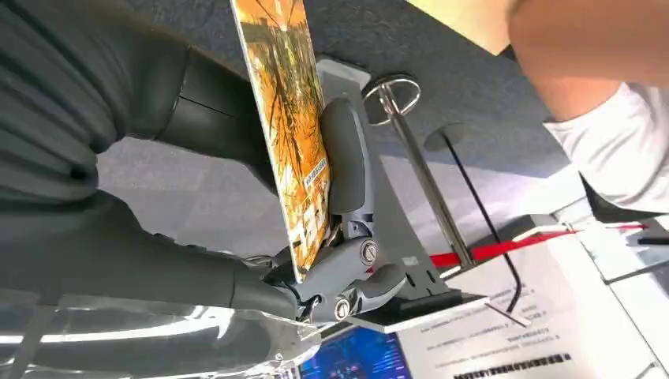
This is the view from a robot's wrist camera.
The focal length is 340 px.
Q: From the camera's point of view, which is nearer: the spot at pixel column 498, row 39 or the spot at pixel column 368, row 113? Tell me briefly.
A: I'd say the spot at pixel column 498, row 39.
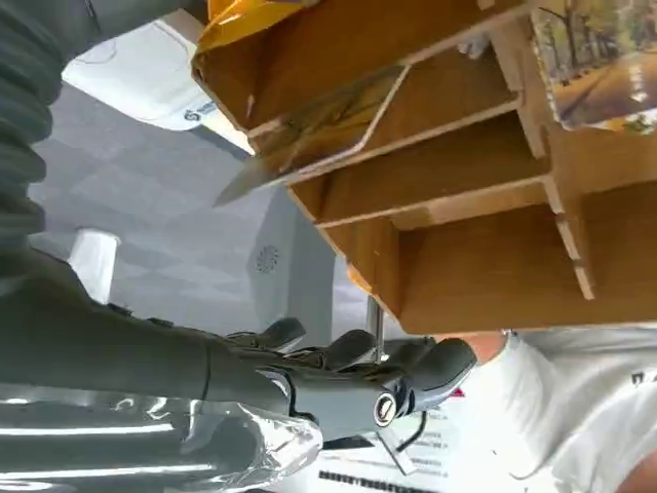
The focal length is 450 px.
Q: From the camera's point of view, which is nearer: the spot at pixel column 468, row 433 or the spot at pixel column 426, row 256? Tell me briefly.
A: I'd say the spot at pixel column 426, row 256.
